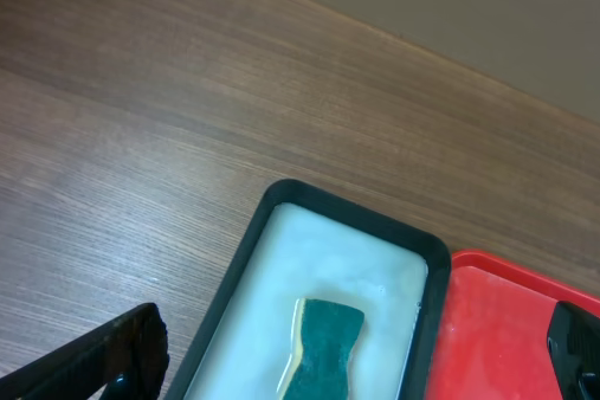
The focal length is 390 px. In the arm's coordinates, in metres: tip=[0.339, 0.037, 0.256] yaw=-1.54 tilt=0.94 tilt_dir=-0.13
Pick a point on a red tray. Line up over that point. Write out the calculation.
Red tray: at (492, 363)
Spot straight below the gripper: (287, 363)
Gap right in the image ~ 0.196 m
Gap up in the image ~ 0.003 m
Image right, in the arm's axes = (cos(yaw), sin(yaw)) = (cos(-1.54), sin(-1.54)) = (0.031, -1.000)
Image up, in the arm's axes = (-sin(yaw), cos(yaw)) = (1.000, 0.031)
Move = gap right * image right + gap up * image up = 0.196 * (0.031, -1.000) + 0.003 * (1.000, 0.031) = (0.009, -0.196) m
Target = tip + move = (0.339, 0.037) + (0.009, -0.196) = (0.348, -0.159) m
Distance to move = sqrt(0.009**2 + (-0.196)**2) = 0.196 m
Lined up before the move (within 0.02 m)? 0.196 >= 0.02, so no
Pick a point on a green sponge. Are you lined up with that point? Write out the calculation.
Green sponge: at (327, 321)
Spot straight below the gripper: (287, 363)
Gap right in the image ~ 0.029 m
Gap up in the image ~ 0.033 m
Image right, in the arm's axes = (cos(yaw), sin(yaw)) = (cos(-1.54), sin(-1.54)) = (0.031, -1.000)
Image up, in the arm's axes = (-sin(yaw), cos(yaw)) = (1.000, 0.031)
Move = gap right * image right + gap up * image up = 0.029 * (0.031, -1.000) + 0.033 * (1.000, 0.031) = (0.034, -0.028) m
Target = tip + move = (0.339, 0.037) + (0.034, -0.028) = (0.373, 0.009) m
Distance to move = sqrt(0.034**2 + (-0.028)**2) = 0.044 m
Lined up (within 0.02 m)? 0.044 >= 0.02, so no
